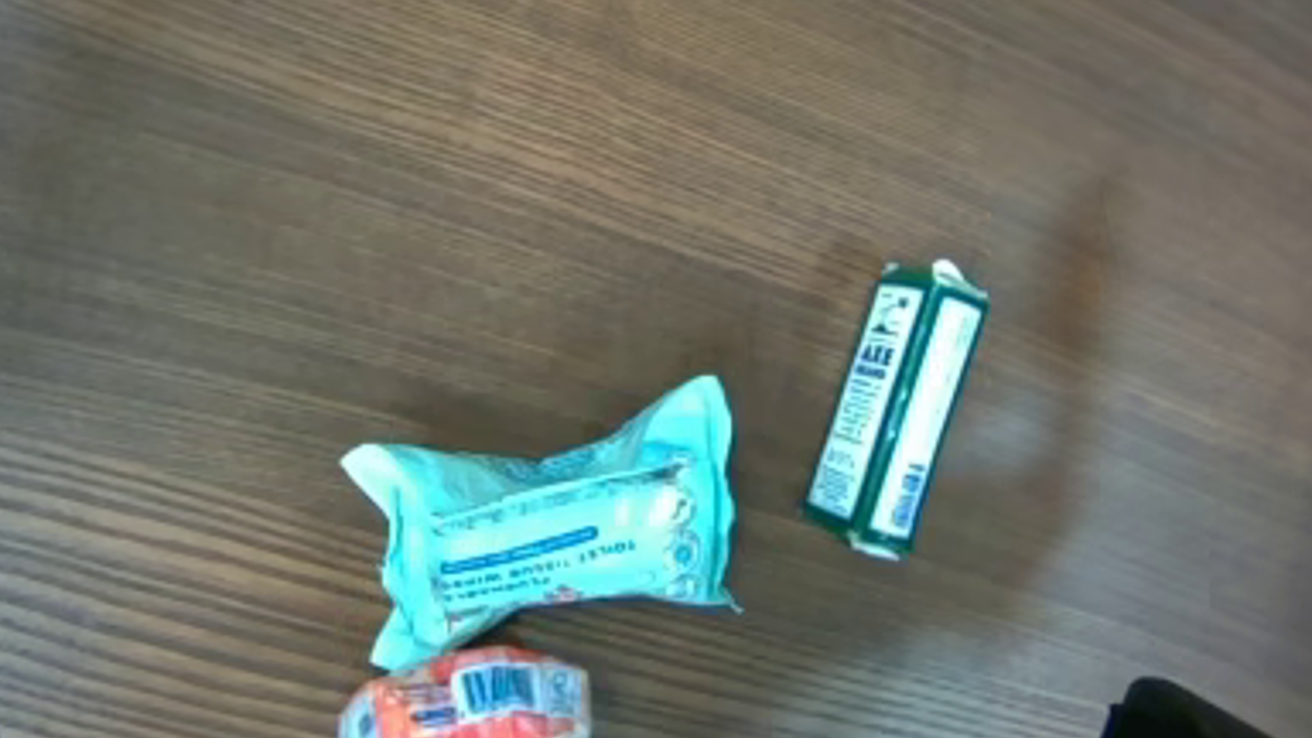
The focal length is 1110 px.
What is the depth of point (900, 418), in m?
0.377
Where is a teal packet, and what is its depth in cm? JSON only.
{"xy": [589, 524], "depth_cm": 33.6}
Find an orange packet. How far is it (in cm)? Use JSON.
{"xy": [459, 726], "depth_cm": 32.8}
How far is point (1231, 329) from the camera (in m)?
0.453
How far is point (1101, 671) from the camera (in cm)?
45.3
